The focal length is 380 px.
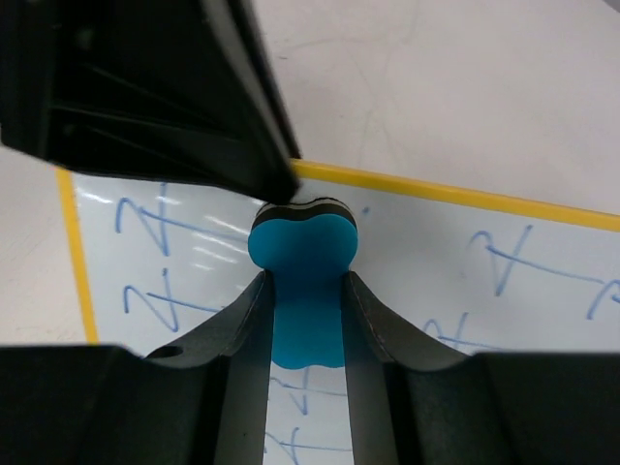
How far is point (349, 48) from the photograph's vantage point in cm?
33.4

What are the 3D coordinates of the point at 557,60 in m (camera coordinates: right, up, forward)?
(0.224, 0.161, 0.340)

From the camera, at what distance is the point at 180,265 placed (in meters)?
0.18

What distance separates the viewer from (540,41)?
344 millimetres

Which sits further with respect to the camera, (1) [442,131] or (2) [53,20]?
(1) [442,131]

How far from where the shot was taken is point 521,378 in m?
0.03

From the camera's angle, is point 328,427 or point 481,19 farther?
point 481,19

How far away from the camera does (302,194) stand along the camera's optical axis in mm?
153

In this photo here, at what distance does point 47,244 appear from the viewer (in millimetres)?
287

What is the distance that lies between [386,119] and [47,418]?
32.4 cm

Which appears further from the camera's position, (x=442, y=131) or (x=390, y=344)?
(x=442, y=131)

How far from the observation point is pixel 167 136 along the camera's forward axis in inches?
4.41

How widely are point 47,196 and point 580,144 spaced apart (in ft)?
1.46

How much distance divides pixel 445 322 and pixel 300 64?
25.4 centimetres

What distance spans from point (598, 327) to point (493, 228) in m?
0.07

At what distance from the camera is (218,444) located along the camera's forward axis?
6.7 cm

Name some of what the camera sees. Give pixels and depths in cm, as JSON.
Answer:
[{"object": "blue eraser", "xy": [300, 238], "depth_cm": 14.1}]

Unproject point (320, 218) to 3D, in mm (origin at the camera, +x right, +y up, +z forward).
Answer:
(3, 7, 138)
